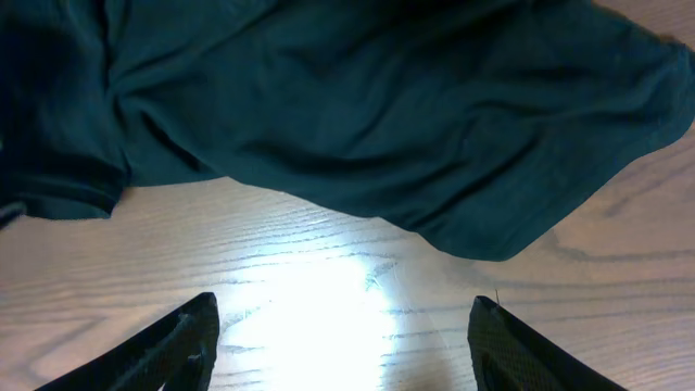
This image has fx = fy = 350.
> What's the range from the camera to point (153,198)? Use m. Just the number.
0.307
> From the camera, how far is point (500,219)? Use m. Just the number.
0.294
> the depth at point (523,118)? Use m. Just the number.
0.282
